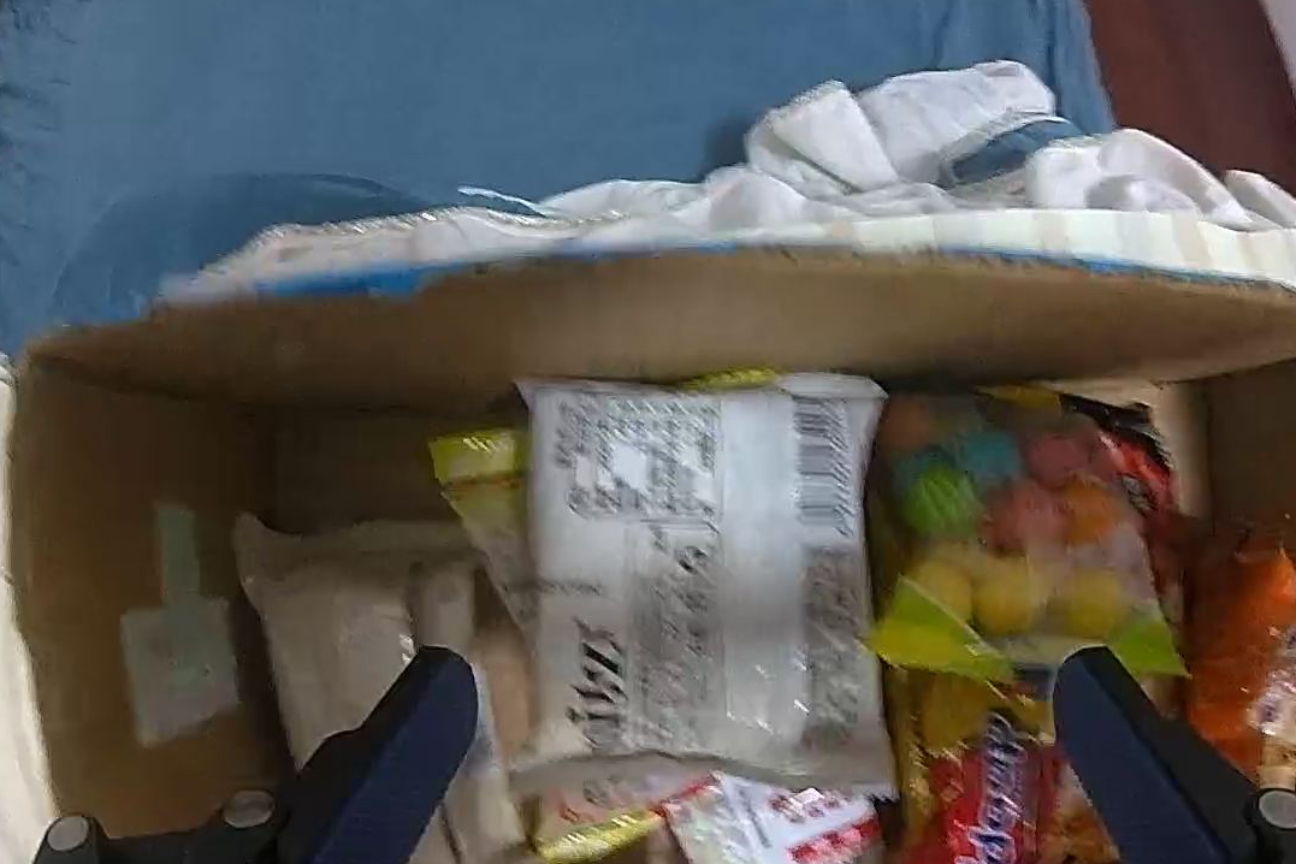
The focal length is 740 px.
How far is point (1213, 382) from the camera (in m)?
0.23
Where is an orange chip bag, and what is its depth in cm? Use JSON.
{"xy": [1253, 641], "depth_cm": 16.3}
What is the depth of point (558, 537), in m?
0.14
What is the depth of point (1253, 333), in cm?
14.7
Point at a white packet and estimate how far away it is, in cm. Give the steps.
Position in the image: (692, 522)
Edges: (703, 761), (708, 392)
Size in the image = √((708 − 703)² + (761 − 392)²) = 369 px
Real size ≈ 7.3 cm
Depth = focal length × real size ÷ size in the image = 740 × 7.3 ÷ 369 = 14.6 cm
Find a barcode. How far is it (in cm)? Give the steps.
Position in the image: (826, 484)
Edges: (822, 400), (828, 528)
Size in the image = √((828 − 822)² + (528 − 400)²) = 128 px
Real size ≈ 2.7 cm
Depth = focal length × real size ÷ size in the image = 740 × 2.7 ÷ 128 = 15.6 cm
